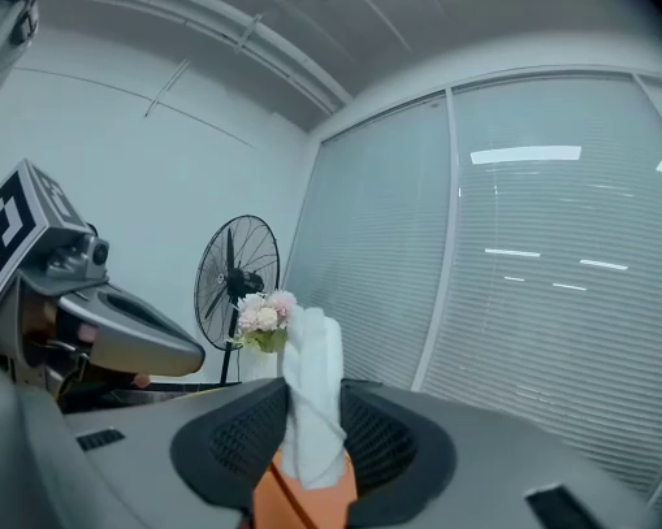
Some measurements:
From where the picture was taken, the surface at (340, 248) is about 4.1 feet away.
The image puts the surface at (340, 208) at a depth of 4.5 feet.
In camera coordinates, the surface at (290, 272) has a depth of 5.2 feet.
